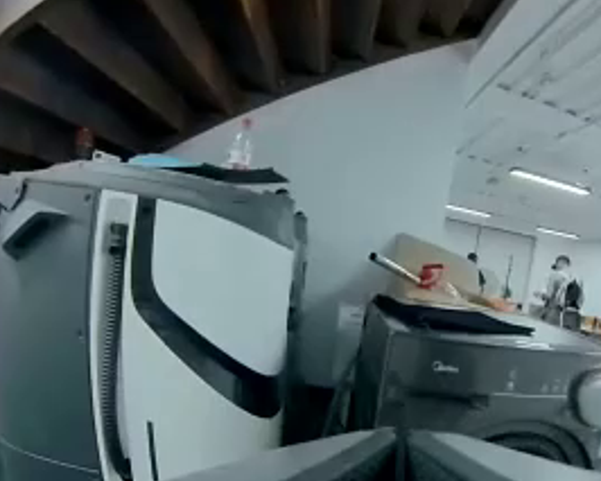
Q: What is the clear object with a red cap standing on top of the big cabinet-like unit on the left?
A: It is a clear plastic bottle.
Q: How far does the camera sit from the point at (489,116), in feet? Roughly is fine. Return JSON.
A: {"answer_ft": 9}
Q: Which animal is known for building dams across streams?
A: The beaver
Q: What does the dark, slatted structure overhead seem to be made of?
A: Dark brown wood
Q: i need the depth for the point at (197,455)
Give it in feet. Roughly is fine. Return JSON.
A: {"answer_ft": 2}
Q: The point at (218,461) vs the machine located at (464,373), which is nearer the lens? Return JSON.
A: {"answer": "machine located at (464,373)"}
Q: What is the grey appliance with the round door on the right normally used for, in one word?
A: Laundry
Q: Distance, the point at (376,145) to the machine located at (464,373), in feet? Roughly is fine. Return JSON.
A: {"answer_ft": 5}
